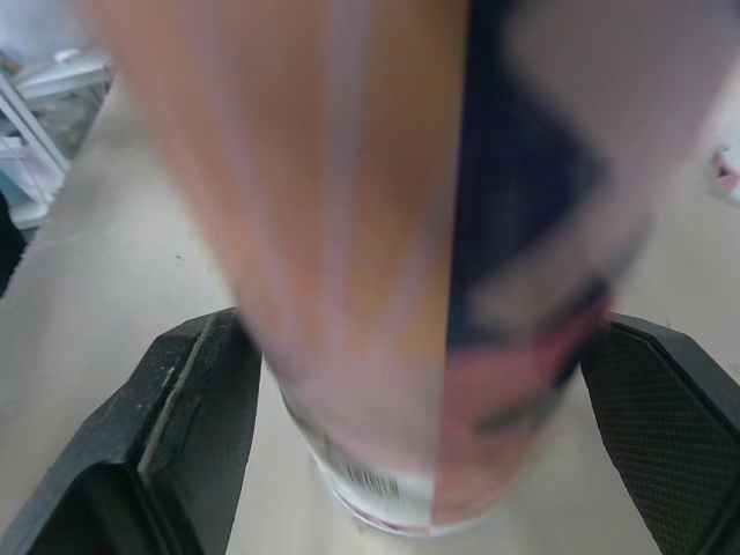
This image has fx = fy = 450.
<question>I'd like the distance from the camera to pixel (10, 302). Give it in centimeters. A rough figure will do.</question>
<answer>The depth is 19 cm.</answer>
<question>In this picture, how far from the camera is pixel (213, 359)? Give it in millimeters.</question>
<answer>The depth is 69 mm.</answer>
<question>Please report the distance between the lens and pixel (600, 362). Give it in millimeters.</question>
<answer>85 mm, roughly.</answer>
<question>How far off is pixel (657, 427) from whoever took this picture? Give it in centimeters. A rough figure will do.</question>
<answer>I'd say 7 cm.</answer>
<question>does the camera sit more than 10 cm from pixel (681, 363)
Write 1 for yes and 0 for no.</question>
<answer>0</answer>
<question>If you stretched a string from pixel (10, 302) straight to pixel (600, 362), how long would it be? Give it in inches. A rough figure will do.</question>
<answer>9 in or so.</answer>
